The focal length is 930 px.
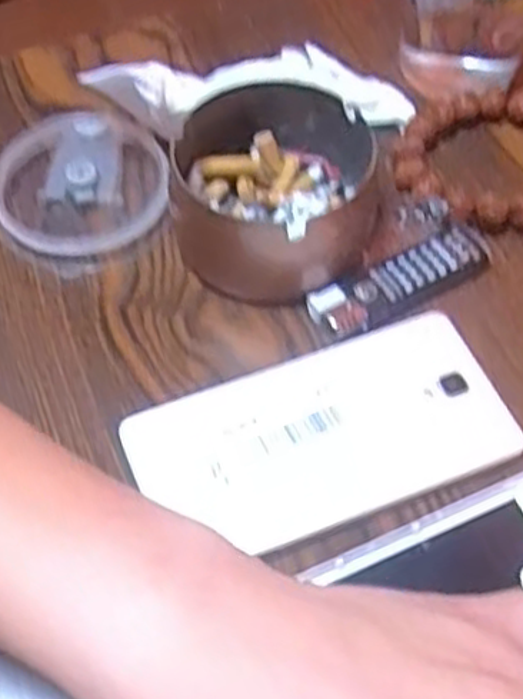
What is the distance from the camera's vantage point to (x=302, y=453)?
13.82 inches

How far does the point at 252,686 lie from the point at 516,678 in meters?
0.072

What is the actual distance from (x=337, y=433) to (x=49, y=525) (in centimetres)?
13.7

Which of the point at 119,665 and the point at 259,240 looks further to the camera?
the point at 259,240

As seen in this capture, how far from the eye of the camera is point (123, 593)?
0.238 meters

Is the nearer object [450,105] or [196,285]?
[196,285]

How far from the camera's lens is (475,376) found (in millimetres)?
371

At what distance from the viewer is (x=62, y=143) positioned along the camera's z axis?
44.9 cm

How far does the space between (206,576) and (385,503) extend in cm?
11.4

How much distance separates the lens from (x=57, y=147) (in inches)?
17.59

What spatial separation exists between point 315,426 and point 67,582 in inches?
5.50

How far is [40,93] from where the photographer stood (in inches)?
19.71

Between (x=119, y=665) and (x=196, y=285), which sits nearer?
(x=119, y=665)

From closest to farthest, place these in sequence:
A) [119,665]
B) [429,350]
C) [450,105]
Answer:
[119,665] < [429,350] < [450,105]

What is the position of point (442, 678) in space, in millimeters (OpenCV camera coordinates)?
(47, 85, 235)

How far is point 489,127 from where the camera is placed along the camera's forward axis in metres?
0.466

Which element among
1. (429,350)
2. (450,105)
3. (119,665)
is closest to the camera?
(119,665)

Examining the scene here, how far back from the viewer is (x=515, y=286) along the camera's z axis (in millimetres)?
407

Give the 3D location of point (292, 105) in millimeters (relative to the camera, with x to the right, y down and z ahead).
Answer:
(13, -107, 423)

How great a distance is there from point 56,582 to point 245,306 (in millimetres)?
185

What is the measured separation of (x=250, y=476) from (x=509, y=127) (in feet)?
0.756

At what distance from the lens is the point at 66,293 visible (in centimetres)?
40.7

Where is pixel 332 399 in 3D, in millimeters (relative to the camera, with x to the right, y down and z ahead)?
(27, 20, 363)
